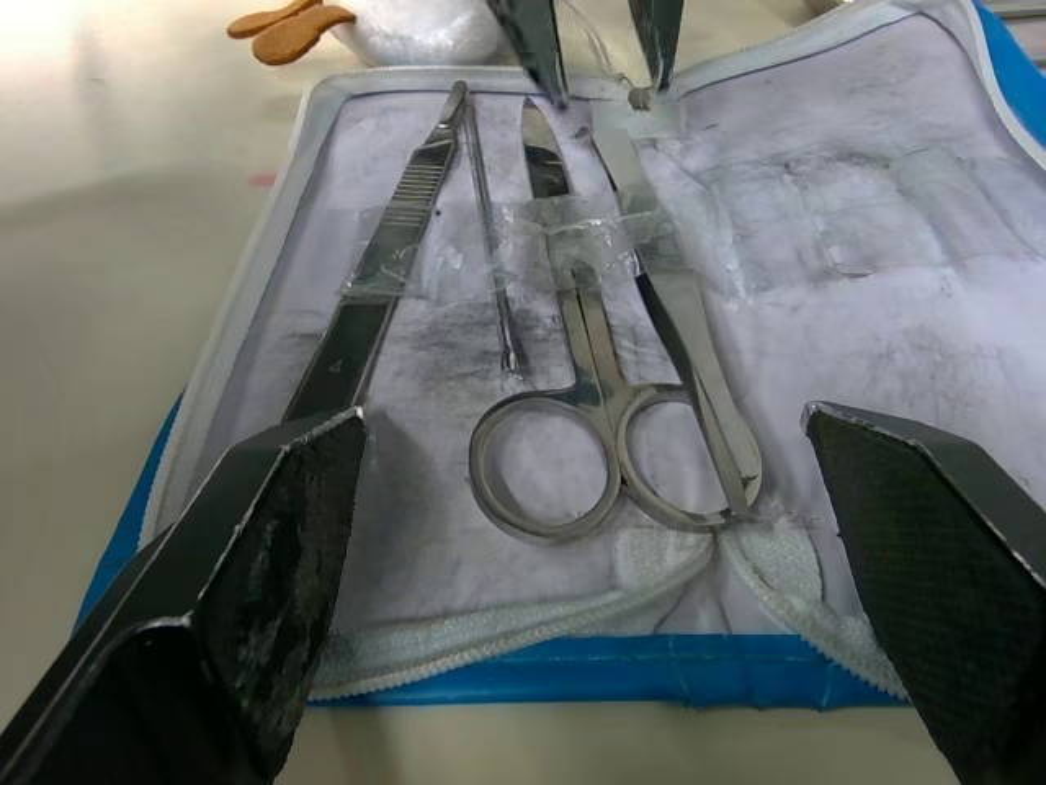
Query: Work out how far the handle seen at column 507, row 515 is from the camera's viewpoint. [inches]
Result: 3.7 inches
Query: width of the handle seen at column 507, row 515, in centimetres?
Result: 2.3 centimetres
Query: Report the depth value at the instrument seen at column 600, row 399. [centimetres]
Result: 10.5 centimetres
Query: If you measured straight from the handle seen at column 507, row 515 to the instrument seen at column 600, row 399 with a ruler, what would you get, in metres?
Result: 0.025 metres
